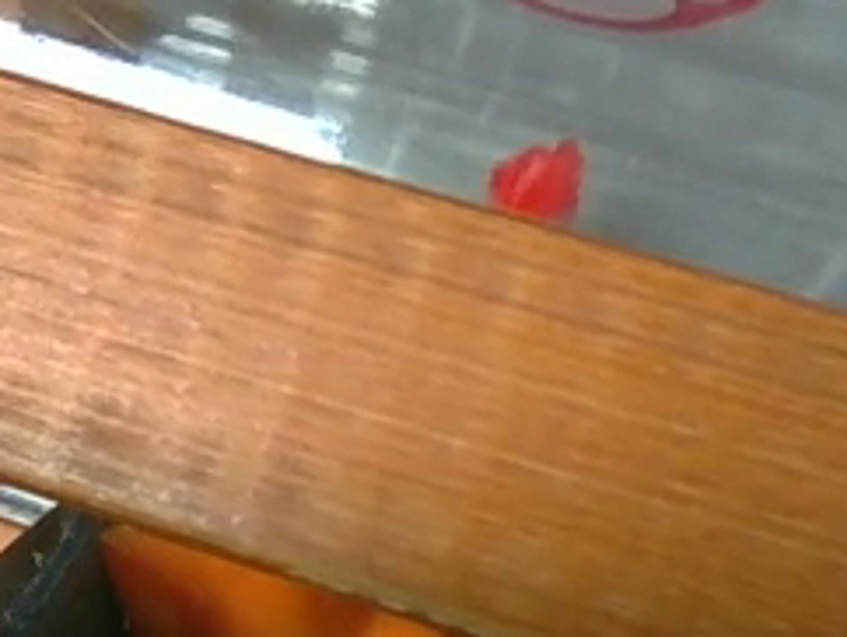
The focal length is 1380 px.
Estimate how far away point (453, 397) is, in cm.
6.5
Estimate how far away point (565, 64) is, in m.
0.22
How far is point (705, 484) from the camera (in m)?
0.06
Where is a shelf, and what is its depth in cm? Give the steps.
Pixel: (68, 295)
Edges: (245, 551), (351, 177)
Span in pixels = sqrt((351 - 245)**2 + (551 - 177)**2) = 389 px
Real span ~ 1.9 cm
Depth = focal length * real span / span in pixels = 1380 * 1.9 / 389 = 6.7 cm
